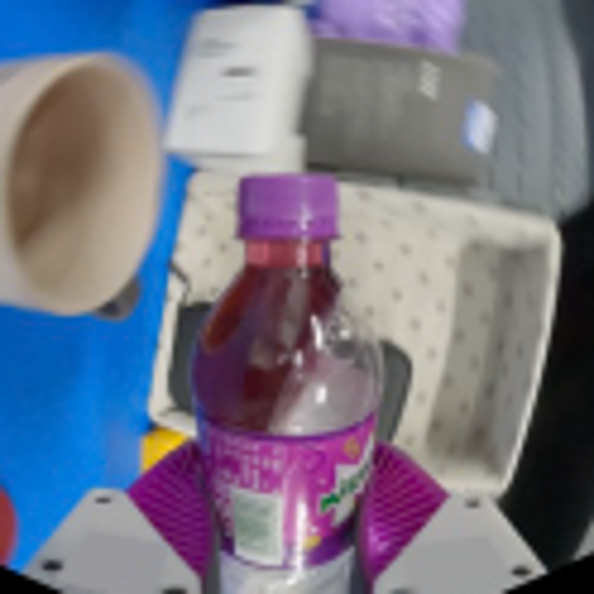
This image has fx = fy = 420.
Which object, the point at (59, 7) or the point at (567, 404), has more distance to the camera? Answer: The point at (567, 404)
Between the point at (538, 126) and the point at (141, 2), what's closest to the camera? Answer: The point at (141, 2)
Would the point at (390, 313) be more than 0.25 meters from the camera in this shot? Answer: Yes
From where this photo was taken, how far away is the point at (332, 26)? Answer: 0.375 meters
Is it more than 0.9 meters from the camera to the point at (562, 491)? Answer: No
